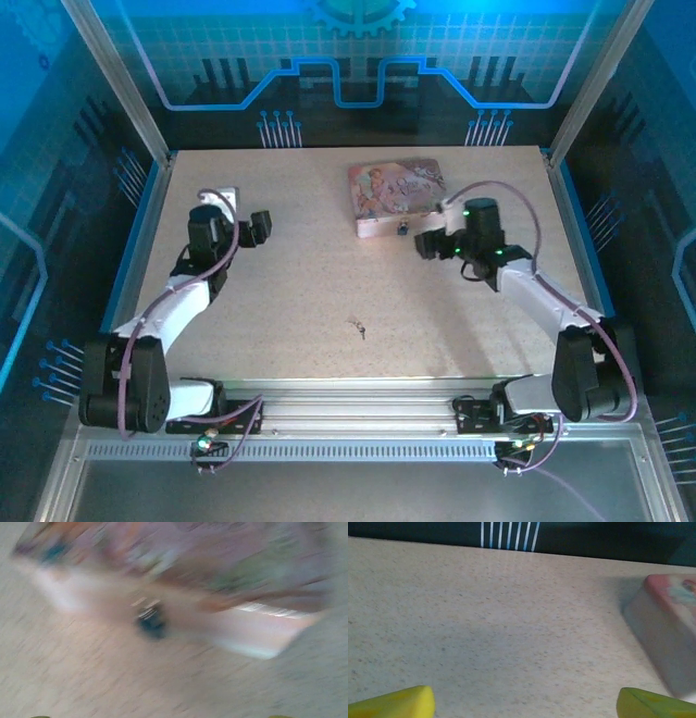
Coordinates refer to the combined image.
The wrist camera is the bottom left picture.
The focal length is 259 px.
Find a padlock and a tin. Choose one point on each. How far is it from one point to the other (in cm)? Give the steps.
Padlock: at (153, 620), depth ≈ 22.3 cm
Tin: at (186, 537), depth ≈ 20.5 cm
Offset across the image ≈ 7.1 cm
Depth offset = 22.3 − 20.5 = 1.8 cm
Total distance = √(offset across the image² + depth offset²) = √(7.1² + 1.8²) = 7.3 cm
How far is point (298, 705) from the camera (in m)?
0.223
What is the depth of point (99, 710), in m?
0.238
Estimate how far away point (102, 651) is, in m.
0.262
